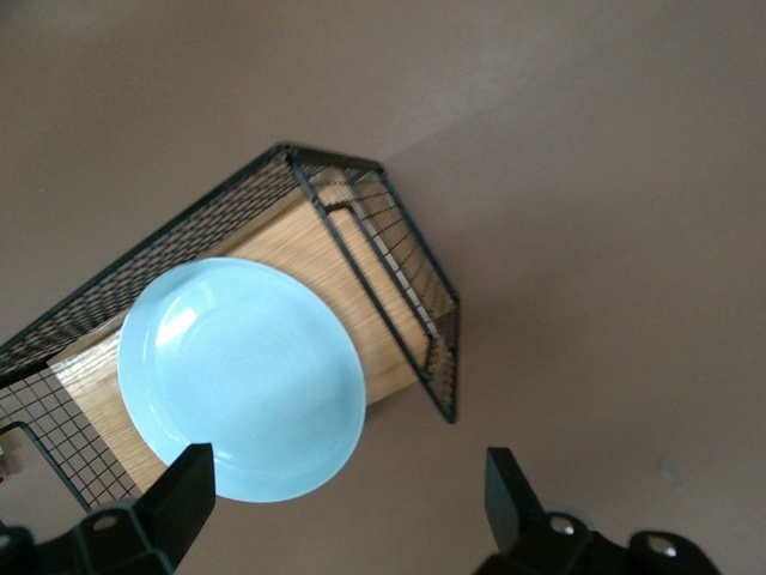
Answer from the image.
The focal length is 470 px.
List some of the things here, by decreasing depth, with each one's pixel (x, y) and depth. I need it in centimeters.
- black wire basket: [362, 187]; 34.4 cm
- light blue plate: [241, 357]; 33.4 cm
- wooden board: [291, 237]; 31.4 cm

